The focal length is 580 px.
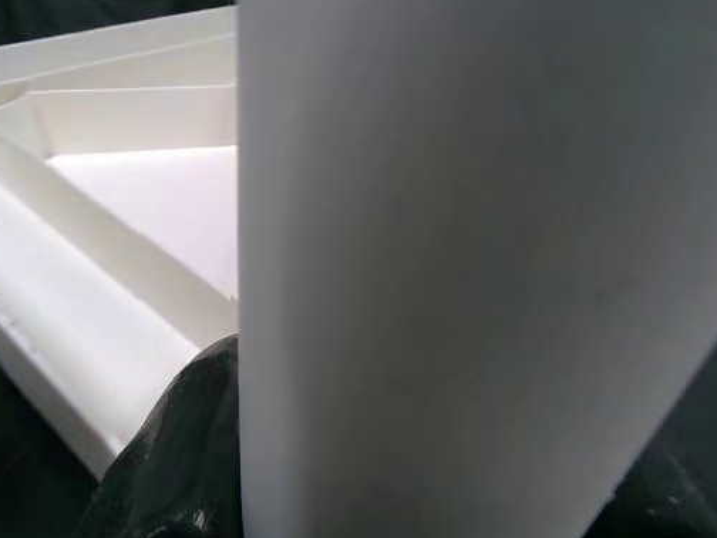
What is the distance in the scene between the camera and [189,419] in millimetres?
63

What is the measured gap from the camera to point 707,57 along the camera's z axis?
44 mm

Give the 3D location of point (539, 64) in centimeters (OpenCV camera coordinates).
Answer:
(1.3, -1.5, 4.3)

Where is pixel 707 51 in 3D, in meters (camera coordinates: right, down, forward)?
(0.025, -0.016, 0.044)

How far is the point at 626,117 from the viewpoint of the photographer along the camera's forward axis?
0.149 feet

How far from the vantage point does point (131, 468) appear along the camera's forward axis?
0.058m

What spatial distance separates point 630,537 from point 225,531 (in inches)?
1.59

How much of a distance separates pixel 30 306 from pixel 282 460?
0.422 feet

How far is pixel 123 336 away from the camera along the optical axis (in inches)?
5.81

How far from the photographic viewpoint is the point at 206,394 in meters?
0.066

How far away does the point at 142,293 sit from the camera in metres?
0.160

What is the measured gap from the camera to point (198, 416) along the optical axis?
0.063 m

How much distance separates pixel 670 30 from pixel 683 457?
0.141ft

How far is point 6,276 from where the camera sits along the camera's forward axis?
16.5cm

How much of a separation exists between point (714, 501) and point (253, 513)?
47 millimetres

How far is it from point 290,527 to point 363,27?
0.047 meters

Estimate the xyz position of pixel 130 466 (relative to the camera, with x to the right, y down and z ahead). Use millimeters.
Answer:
(-24, 21, 59)
